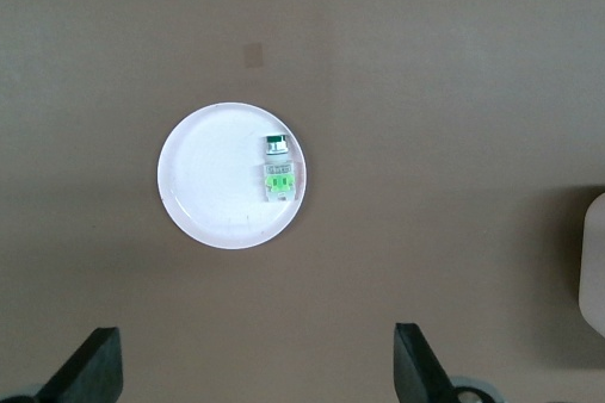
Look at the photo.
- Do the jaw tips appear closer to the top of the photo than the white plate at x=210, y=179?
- No
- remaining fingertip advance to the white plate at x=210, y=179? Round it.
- 43 centimeters
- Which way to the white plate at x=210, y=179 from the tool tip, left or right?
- Left
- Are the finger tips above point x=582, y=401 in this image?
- Yes
